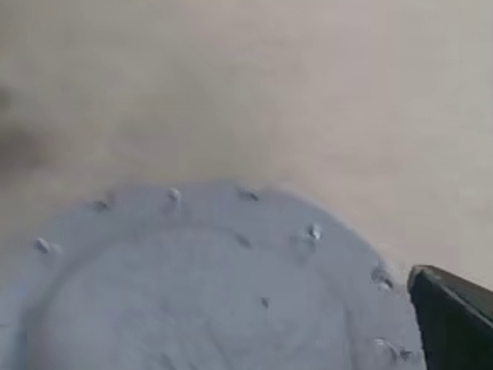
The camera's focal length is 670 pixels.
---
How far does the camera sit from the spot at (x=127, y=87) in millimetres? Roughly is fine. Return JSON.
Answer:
{"result_mm": 195}
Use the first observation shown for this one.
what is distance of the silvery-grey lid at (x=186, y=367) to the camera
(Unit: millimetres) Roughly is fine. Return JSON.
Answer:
{"result_mm": 112}
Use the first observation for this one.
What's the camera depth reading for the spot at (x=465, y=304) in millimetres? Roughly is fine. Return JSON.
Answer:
{"result_mm": 92}
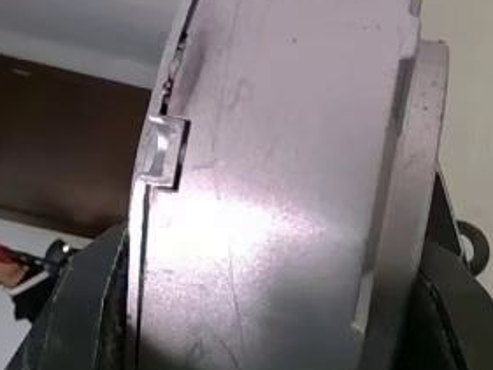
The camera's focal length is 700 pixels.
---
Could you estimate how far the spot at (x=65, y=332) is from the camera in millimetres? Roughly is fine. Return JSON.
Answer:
{"result_mm": 71}
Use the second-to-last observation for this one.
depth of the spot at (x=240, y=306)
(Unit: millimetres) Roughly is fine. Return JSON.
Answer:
{"result_mm": 120}
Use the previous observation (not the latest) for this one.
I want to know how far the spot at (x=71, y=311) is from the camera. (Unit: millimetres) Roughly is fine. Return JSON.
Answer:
{"result_mm": 117}
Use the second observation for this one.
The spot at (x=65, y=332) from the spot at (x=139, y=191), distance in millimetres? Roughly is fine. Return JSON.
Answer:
{"result_mm": 16}
